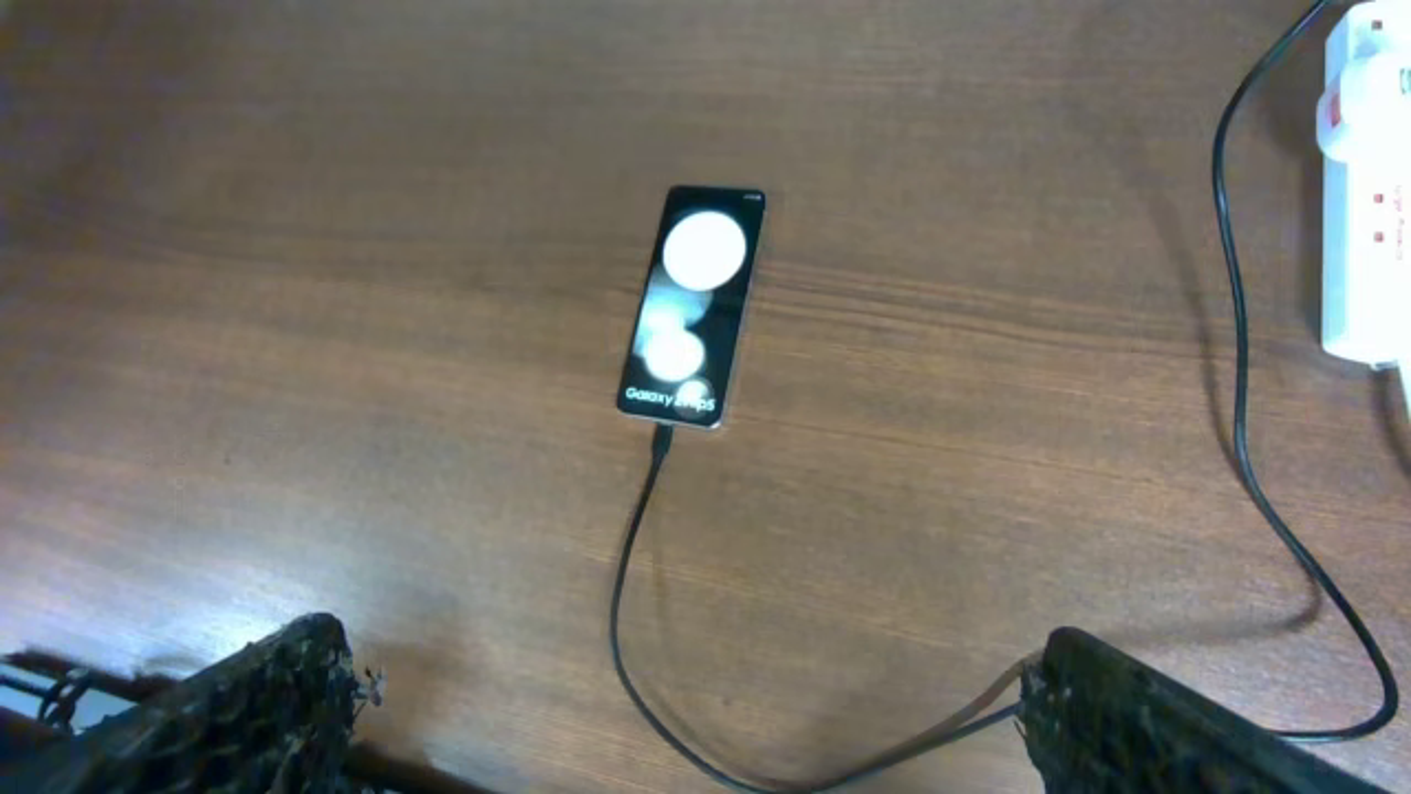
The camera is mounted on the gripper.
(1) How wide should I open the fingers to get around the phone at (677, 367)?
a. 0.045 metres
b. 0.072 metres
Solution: b
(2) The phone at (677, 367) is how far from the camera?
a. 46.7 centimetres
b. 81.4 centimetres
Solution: a
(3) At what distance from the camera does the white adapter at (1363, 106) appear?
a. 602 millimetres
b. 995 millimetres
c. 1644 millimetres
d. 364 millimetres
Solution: d
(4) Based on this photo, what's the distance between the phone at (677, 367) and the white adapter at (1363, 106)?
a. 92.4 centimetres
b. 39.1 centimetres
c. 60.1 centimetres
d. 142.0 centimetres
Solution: b
